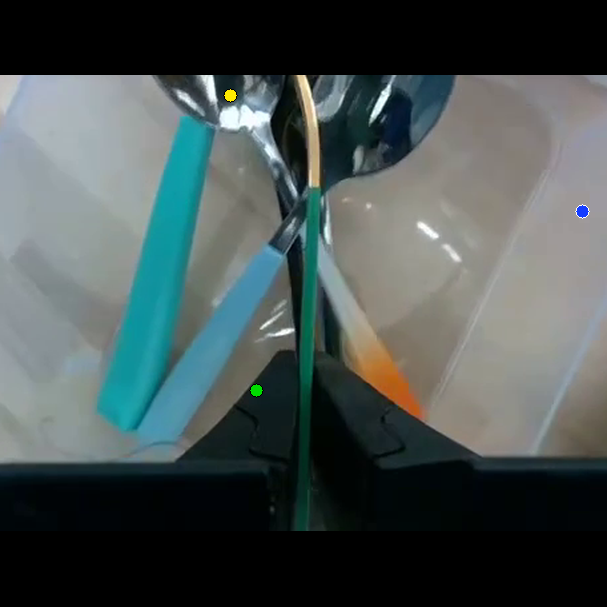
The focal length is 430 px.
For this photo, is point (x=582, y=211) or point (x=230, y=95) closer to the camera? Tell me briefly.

Point (x=230, y=95) is nearer the lens.

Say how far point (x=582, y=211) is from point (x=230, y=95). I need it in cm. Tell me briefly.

13.1 cm or so.

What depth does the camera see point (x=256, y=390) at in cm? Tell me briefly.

That's 8.3 cm.

